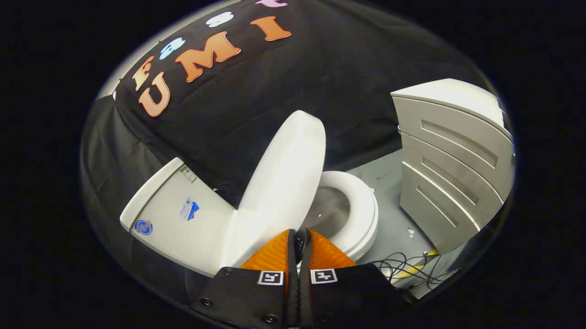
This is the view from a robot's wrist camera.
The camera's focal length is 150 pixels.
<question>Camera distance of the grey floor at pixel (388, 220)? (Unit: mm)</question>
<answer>616 millimeters.</answer>
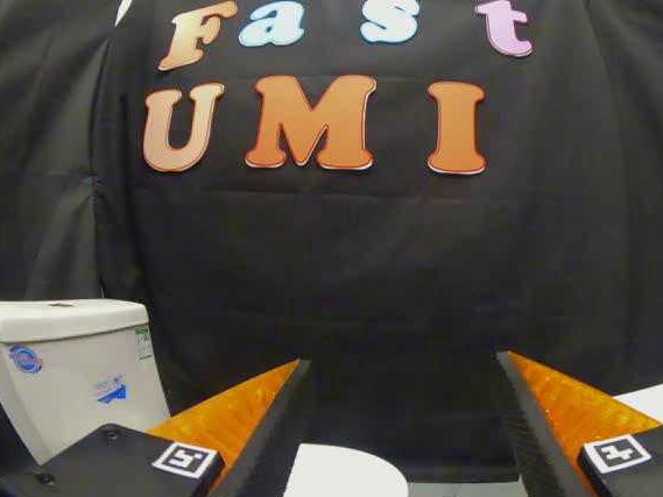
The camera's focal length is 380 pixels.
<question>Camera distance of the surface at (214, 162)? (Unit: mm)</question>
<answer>1334 millimeters.</answer>
